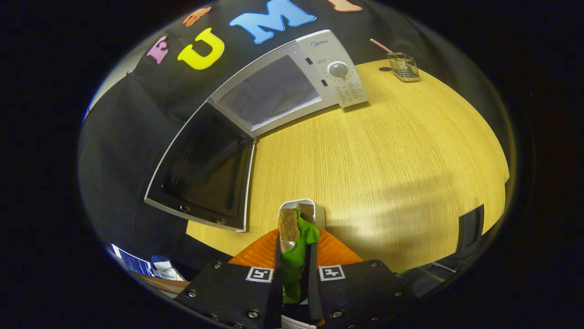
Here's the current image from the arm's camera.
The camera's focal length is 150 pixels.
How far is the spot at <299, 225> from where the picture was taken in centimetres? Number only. 11.8
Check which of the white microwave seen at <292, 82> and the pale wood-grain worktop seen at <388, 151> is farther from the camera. white microwave
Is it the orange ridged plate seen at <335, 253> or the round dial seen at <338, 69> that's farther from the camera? round dial
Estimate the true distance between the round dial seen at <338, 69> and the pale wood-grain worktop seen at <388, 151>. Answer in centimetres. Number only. 21.0
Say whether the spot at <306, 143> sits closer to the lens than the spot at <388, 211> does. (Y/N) N.
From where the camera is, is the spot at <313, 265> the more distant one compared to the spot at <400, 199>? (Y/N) N.
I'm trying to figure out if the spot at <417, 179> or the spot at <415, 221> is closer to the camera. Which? spot at <415, 221>
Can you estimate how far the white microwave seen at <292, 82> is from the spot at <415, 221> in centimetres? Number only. 42.2
